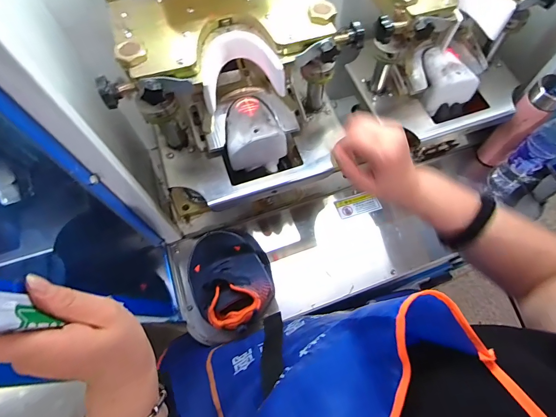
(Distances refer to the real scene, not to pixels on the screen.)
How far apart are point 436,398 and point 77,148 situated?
431 millimetres

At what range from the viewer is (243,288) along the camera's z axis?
0.550 metres

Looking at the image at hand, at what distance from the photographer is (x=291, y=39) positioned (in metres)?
0.427

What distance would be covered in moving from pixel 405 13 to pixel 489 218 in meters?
0.311

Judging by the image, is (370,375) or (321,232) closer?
(370,375)

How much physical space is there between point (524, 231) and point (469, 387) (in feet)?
0.711

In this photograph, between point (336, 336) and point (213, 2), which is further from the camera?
point (213, 2)

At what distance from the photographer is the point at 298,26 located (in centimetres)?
43.6

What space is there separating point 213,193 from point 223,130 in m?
0.107

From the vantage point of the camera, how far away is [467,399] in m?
0.241

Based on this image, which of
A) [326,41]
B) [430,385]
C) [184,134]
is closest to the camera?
[430,385]

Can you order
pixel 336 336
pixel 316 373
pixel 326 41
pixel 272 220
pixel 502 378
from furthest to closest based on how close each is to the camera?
1. pixel 272 220
2. pixel 326 41
3. pixel 336 336
4. pixel 316 373
5. pixel 502 378

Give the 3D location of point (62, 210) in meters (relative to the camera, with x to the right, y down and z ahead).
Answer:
(-0.342, 0.003, 0.560)

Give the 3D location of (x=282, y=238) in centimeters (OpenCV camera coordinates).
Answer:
(1.4, 7.7, 85.2)

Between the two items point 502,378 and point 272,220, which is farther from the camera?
point 272,220

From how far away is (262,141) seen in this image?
1.706 feet

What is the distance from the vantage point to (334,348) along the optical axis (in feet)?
1.123

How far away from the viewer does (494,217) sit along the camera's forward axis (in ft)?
1.260

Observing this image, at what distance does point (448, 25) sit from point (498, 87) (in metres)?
0.228

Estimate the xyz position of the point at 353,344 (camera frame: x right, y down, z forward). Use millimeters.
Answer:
(77, 138, 327)

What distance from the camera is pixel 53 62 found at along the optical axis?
16.41 inches

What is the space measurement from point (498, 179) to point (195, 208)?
690mm

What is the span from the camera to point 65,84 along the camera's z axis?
425 millimetres
